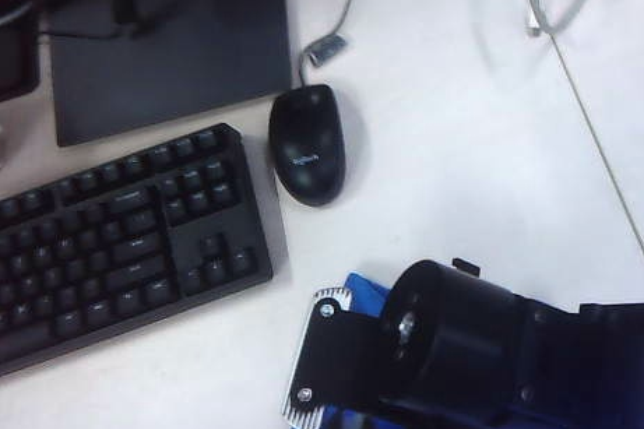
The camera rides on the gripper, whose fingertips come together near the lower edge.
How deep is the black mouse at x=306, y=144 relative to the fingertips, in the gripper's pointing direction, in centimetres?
About 39.2 cm.

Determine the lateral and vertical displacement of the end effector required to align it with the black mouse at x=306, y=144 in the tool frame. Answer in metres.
Left by 0.081 m, then down by 0.151 m.

